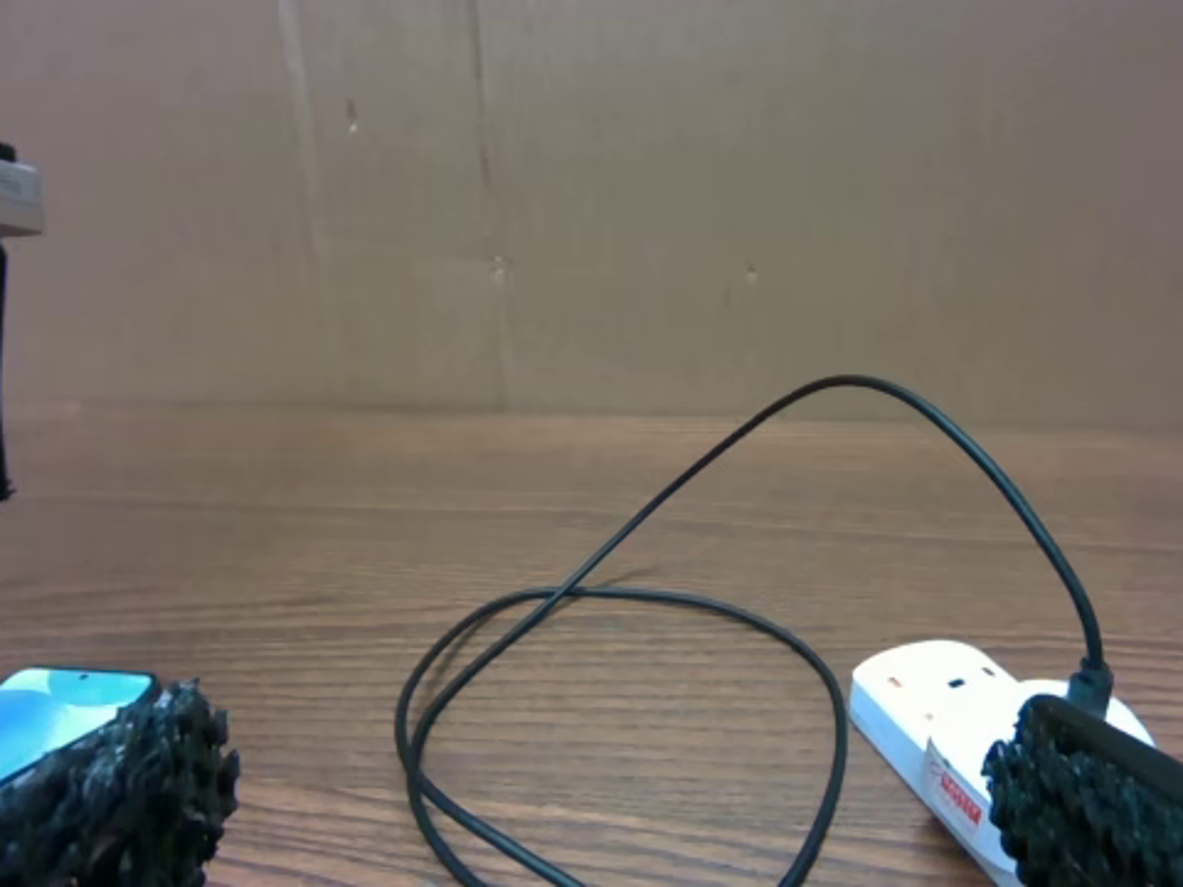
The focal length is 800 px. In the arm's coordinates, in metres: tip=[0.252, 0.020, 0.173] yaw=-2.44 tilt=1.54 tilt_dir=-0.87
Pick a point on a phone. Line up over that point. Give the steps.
Phone: pixel (50, 703)
Going straight down, the gripper lands: below the image
Gap right in the image ≈ -0.259 m
Gap up in the image ≈ 0.191 m
Image right, in the arm's axes = (cos(yaw), sin(yaw)) = (cos(-2.44), sin(-2.44)) = (-0.764, -0.645)
Image up, in the arm's axes = (-sin(yaw), cos(yaw)) = (0.645, -0.764)
Move = gap right · image right + gap up · image up = -0.259 · (-0.764, -0.645) + 0.191 · (0.645, -0.764) = (0.321, 0.021) m
New position = tip + move = (0.252, 0.020) + (0.321, 0.021) = (0.573, 0.041) m
Distance to move = √(0.321² + 0.021²) = 0.322 m
Lined up before the move (within 0.02 m)? 0.322 ≥ 0.02, so no
